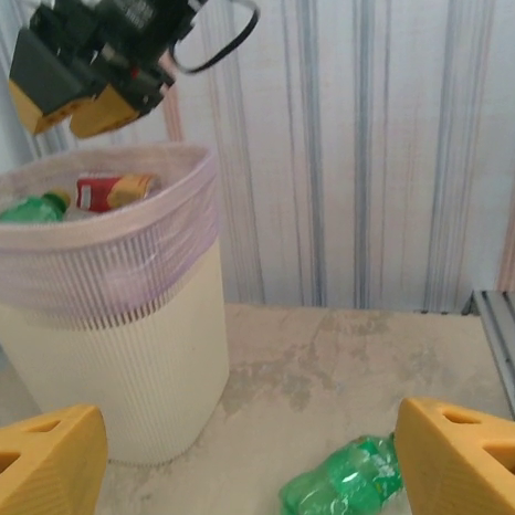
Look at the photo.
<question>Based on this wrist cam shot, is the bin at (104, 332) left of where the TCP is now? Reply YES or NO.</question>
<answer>YES</answer>
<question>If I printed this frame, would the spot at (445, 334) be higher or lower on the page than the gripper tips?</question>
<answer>higher</answer>
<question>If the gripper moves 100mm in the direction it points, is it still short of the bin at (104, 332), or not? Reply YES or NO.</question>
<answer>YES</answer>
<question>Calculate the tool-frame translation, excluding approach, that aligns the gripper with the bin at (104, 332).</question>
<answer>122mm to the left / 144mm down</answer>
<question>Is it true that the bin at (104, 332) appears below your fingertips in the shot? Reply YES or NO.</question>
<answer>NO</answer>
